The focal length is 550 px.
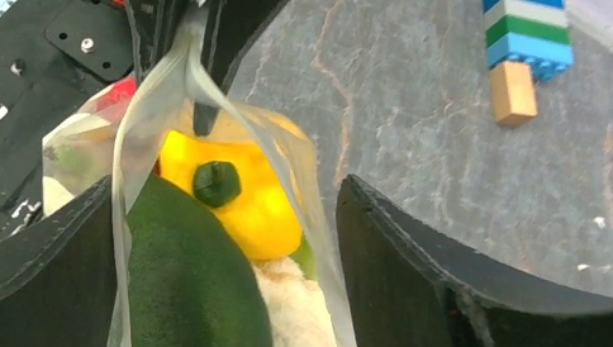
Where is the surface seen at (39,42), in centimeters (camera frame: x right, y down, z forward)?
(-19.8, -9.7, 38.0)

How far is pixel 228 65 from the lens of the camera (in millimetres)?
126

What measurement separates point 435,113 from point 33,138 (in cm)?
32.4

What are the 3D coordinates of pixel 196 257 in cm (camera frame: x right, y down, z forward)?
(-3.6, 2.7, 17.7)

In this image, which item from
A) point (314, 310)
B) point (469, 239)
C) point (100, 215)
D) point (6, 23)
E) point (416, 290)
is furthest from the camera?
point (469, 239)

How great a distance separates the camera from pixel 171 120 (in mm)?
146

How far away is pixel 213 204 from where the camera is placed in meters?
0.207

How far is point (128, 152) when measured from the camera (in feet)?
0.459

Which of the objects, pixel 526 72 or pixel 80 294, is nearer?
pixel 80 294

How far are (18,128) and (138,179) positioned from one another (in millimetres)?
264

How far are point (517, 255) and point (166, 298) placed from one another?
367 mm

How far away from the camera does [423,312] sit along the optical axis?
85 mm

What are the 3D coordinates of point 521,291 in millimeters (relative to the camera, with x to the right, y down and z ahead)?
(28, 15, 77)

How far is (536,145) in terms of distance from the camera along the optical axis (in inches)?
19.97

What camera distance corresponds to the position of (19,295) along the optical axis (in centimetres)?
7.2

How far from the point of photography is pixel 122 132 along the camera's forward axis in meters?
0.134

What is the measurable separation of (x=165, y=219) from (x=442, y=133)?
0.342 meters

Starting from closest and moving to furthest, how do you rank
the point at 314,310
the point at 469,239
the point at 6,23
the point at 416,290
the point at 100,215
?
the point at 416,290
the point at 100,215
the point at 314,310
the point at 6,23
the point at 469,239

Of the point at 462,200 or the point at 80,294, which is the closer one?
the point at 80,294

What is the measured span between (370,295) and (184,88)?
0.067 meters

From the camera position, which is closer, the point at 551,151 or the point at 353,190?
the point at 353,190

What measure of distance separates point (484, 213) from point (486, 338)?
42.3cm

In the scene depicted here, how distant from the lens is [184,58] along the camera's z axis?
12.8 cm
